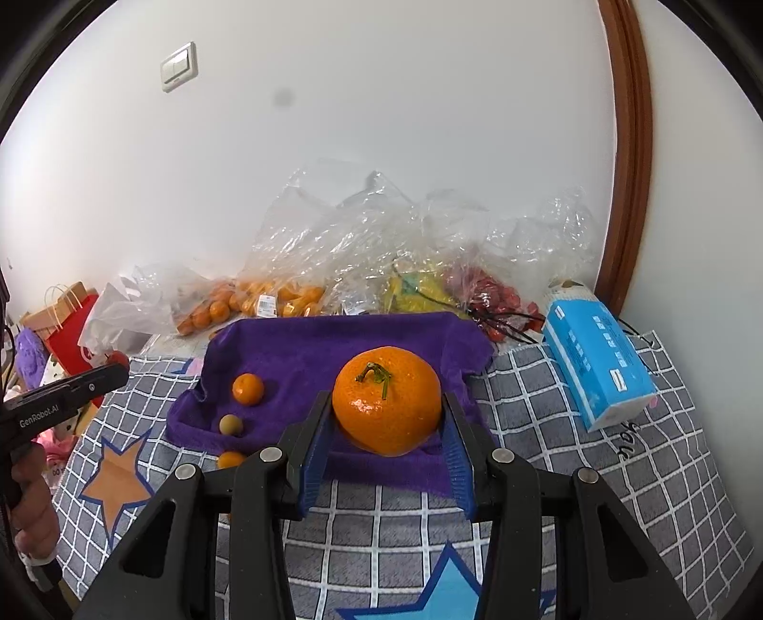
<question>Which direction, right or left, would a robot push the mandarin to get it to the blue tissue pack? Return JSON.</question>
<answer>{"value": "right"}</answer>
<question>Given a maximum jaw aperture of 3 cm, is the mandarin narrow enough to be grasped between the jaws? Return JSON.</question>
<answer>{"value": false}</answer>
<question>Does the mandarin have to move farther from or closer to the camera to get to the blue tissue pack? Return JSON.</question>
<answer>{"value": "farther"}</answer>
